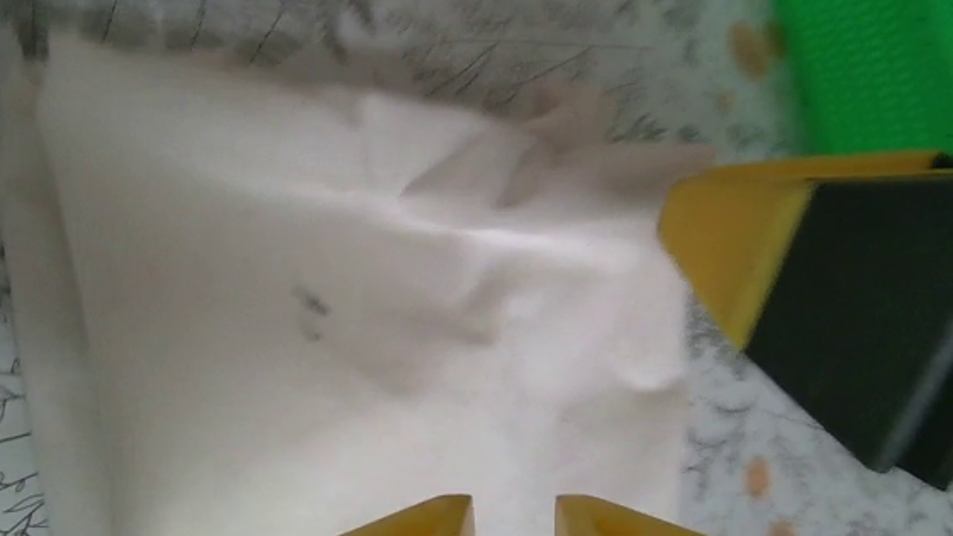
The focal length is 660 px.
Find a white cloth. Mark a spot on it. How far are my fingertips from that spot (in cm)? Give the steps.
Where the fingertips would meet: pixel (517, 524), depth ≈ 9.4 cm
White cloth: pixel (316, 307), depth ≈ 17.2 cm
Forward = object depth − fingertip depth = 17.2 − 9.4 = 7.8 cm
Right of the fingertips ≈ -5.1 cm
Down from the fingertips ≈ -2.8 cm
Straight-line distance = √(forward² + right² + down²) = √(7.8² + (-5.1)² + (-2.8)²) = 9.7 cm
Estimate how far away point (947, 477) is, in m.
0.120
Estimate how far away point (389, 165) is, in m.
0.188
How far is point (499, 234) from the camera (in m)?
0.206
